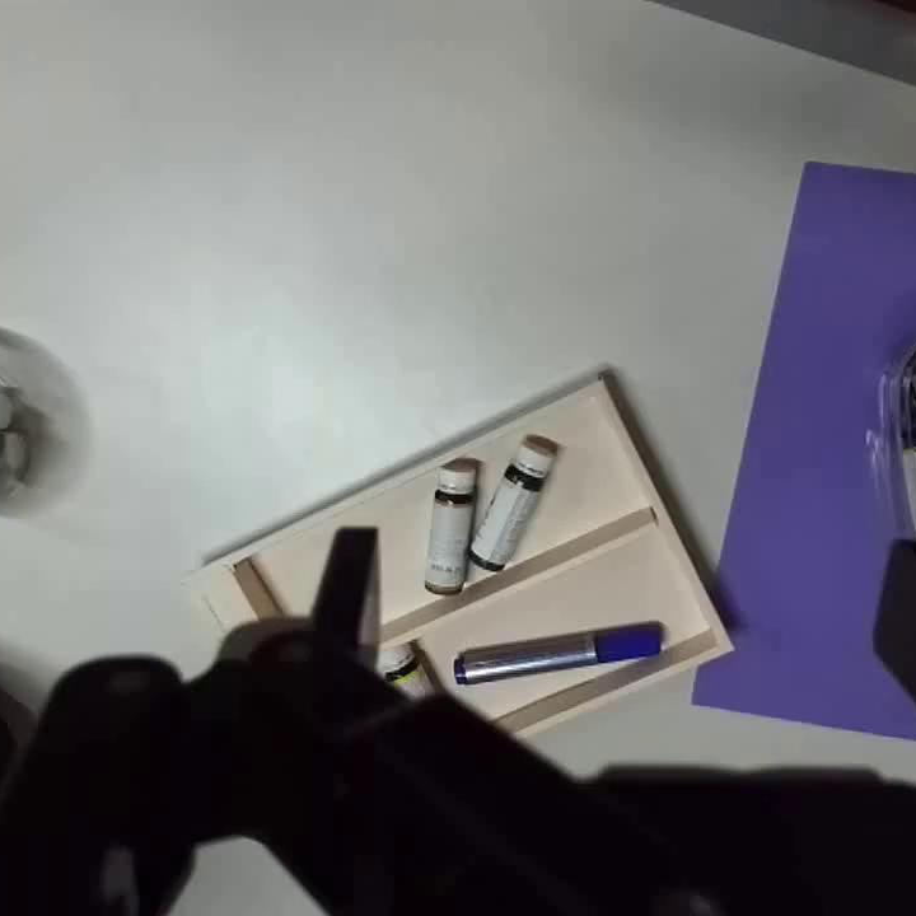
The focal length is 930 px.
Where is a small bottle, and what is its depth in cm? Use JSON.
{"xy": [514, 500], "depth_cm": 54.2}
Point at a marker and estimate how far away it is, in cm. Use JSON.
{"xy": [491, 663], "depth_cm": 57.7}
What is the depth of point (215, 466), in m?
0.582
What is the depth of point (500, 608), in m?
0.583
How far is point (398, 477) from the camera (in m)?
0.549
